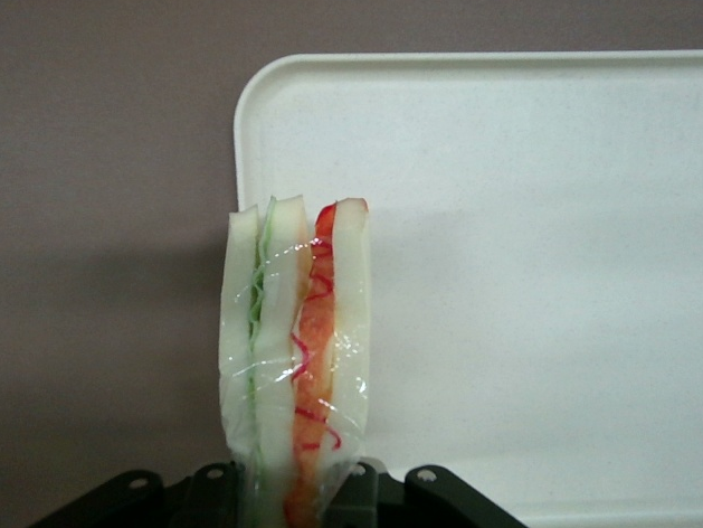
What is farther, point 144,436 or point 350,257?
point 144,436

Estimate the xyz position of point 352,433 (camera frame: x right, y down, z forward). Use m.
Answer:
(0.000, 0.046, 0.117)

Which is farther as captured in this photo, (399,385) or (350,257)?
(399,385)

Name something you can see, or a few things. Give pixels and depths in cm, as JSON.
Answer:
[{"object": "tray", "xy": [507, 266], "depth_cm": 23.2}, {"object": "sandwich", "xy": [296, 332], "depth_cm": 11.5}]

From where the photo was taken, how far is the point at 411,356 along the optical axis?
9.34 inches

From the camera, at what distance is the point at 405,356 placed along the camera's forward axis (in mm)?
237

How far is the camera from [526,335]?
0.237m

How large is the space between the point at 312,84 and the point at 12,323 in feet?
0.667

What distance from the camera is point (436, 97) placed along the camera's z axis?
8.64 inches

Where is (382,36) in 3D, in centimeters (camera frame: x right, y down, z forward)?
(1.6, -11.4, 21.7)

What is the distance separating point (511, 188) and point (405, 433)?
0.146m

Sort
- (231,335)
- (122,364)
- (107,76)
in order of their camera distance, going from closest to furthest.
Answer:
(231,335)
(107,76)
(122,364)

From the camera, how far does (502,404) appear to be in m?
0.243

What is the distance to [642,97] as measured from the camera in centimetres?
22.2

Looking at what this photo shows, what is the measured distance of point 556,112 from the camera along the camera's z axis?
22.2 centimetres

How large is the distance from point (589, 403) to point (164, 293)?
0.245m

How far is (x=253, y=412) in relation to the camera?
11.6 centimetres

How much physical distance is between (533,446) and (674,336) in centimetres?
10.0
